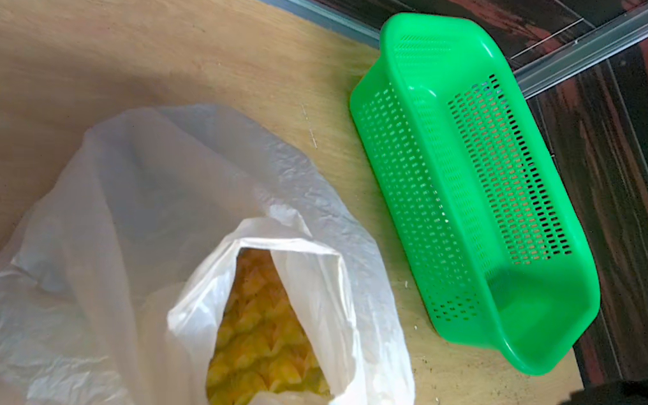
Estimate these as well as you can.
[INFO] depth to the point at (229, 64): 43.7 cm.
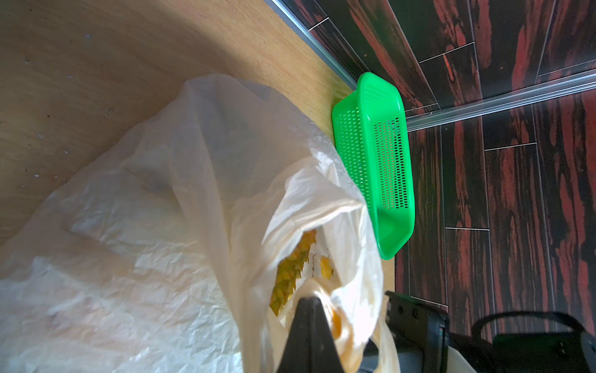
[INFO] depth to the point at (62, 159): 18.1 cm.
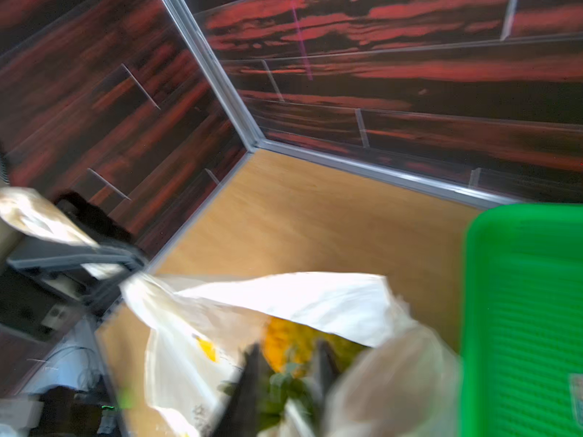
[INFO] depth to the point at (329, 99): 54.9 cm.
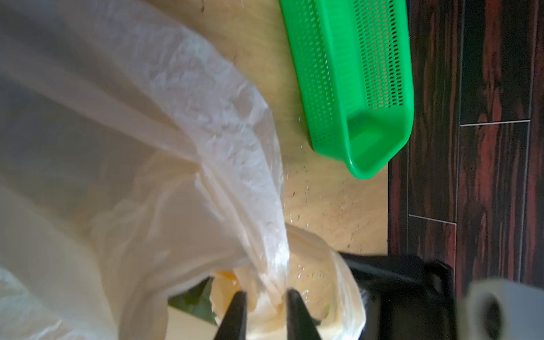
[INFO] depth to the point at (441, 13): 57.4 cm.
